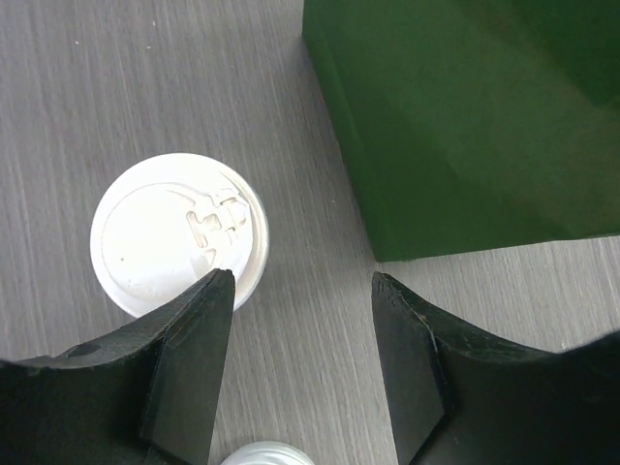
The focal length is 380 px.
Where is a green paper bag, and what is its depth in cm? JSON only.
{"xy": [475, 110], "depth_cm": 12.9}
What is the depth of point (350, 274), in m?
0.31
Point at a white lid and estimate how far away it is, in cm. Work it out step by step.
Pixel: (179, 217)
Edge pixels: (90, 241), (266, 225)
Span in the image = √((266 − 90)² + (241 − 225)²) = 177 px
Physical span ≈ 8.6 cm
Distance = focal length × physical span / span in the image = 380 × 8.6 / 177 = 18.5 cm
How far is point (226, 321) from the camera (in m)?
0.14
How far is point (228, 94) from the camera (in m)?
0.31
